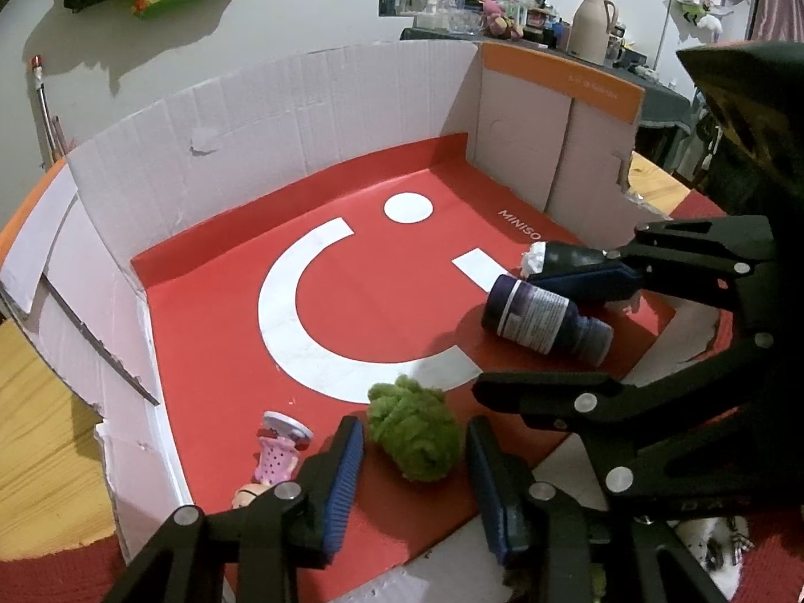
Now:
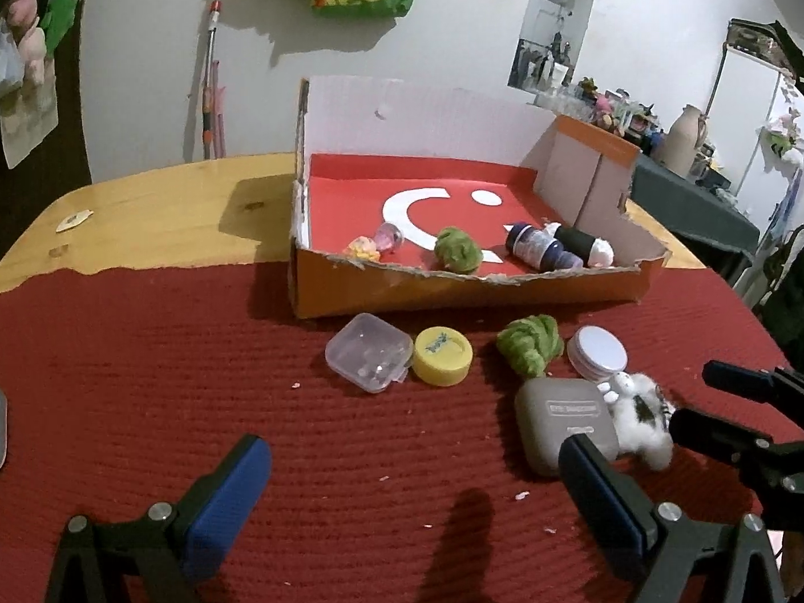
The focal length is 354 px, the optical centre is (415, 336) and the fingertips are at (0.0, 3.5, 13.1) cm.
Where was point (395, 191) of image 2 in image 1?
[272, 258]
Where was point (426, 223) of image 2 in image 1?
[331, 326]
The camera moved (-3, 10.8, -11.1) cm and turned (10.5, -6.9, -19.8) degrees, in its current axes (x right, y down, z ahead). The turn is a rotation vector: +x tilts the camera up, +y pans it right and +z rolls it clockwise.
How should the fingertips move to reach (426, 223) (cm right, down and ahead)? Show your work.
Match in image 1: (331, 326)
Lens distortion: small
With the camera's turn undone = (331, 326) rotated by (-10.5, 6.9, 19.8) degrees = (371, 369)
Disparity in y = 369 - 223 = 146 px
Pixels from centre = 369 - 336 = 33 px
Depth = (focal length * move down - pixels from centre * move ahead) / disparity = (354 * 10.8 - 33 * (-11.1)) / 146 = (3823.2 - (-366.3)) / 146 = 4189.5 / 146 = 28.7 cm
Right of the camera ~ 0.9 cm
Down from the camera ~ -9.5 cm
Offset = (right, down, depth) - fingertips = (0.9, -9.5, 28.7) - (0.0, 3.5, 13.1) = (0.9, -13.0, 15.6) cm
If I closed now, would that point be between the fingertips? no
